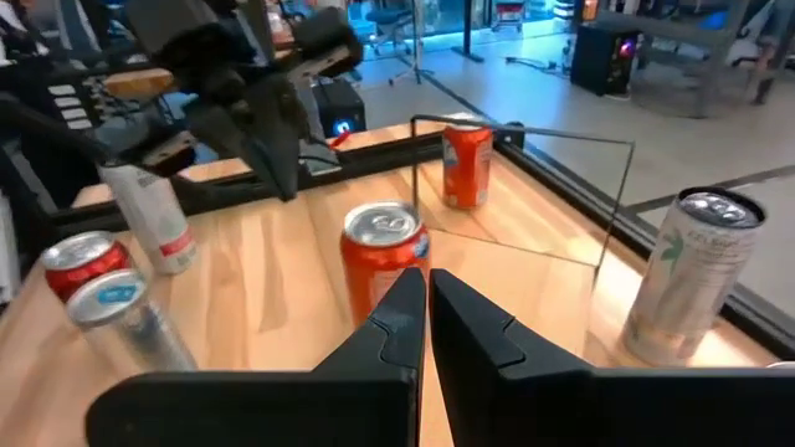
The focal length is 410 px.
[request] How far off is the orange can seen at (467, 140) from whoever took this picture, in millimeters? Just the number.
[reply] 523
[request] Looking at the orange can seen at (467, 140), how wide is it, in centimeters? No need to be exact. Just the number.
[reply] 6
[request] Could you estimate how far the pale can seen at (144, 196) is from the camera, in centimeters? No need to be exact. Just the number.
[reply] 45
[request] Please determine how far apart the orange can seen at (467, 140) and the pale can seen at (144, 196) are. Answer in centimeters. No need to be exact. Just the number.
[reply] 39
